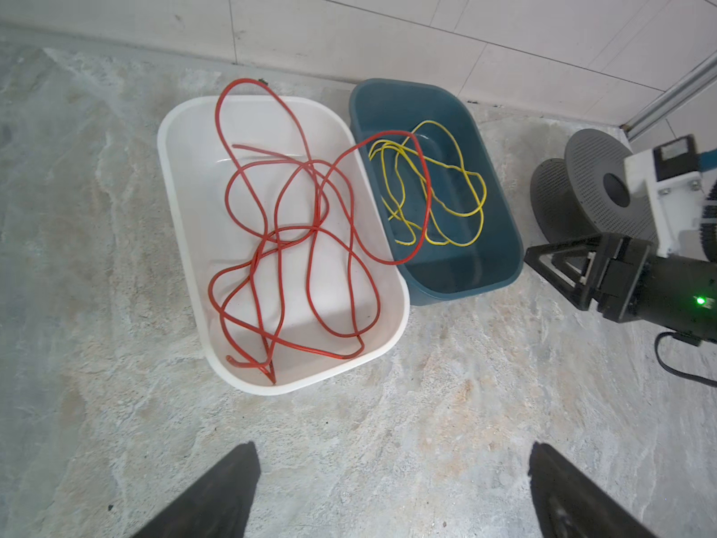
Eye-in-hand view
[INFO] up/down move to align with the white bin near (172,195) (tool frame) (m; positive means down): -0.04
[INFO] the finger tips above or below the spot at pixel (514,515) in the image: above
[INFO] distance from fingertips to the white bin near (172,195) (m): 0.24
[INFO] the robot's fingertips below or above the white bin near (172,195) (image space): below
